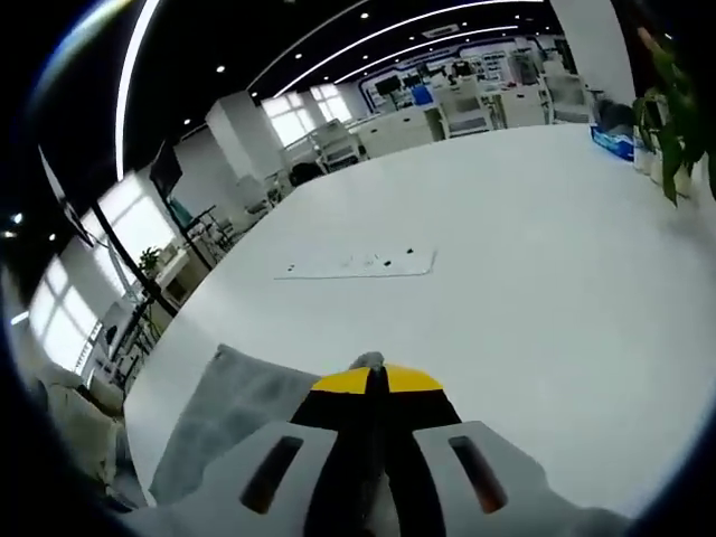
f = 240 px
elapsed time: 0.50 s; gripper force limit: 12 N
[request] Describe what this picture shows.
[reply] A gripper with yellow-tipped fingers is held over a large white table with a grey cloth on it, in an office with chairs, desks, bright windows and a dark ceiling with strip lights.
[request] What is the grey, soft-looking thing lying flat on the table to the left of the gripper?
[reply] It looks like a piece of grey cloth.
[request] Pixel x=394, y=219 from the white table seen at x=537, y=246, distance?
[reply] 23.9 cm.
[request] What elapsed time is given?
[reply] 0.50 s
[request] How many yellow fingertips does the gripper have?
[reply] Two.
